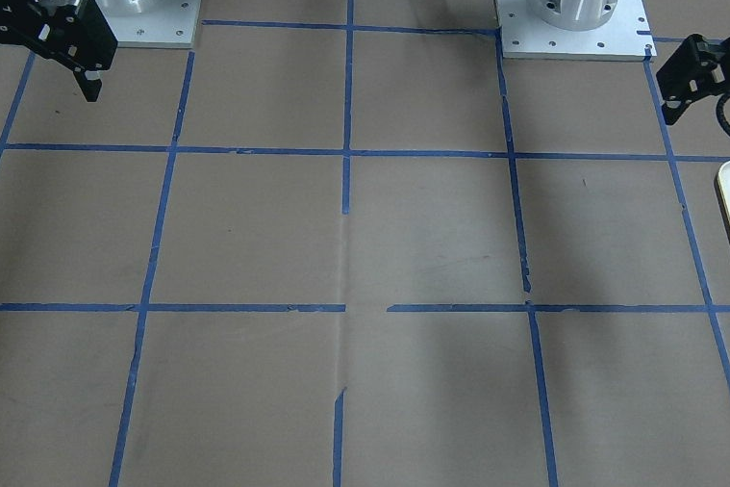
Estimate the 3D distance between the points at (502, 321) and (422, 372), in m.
0.124
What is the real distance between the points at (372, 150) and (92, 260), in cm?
40.3
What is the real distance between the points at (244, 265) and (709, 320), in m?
0.606
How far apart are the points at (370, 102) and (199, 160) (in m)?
0.266
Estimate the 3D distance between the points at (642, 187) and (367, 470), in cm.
54.8
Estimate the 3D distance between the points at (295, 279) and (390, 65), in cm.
38.7
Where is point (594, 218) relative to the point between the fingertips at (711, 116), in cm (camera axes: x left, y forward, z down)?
2.5, 29.5, 10.2
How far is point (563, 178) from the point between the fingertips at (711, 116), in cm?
33.0
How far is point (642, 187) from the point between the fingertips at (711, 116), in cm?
33.5
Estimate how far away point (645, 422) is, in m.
0.800
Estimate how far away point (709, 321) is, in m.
0.864
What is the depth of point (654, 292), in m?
0.882
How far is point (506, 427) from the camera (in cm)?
79.1
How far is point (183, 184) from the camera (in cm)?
93.6
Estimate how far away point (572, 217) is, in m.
0.939
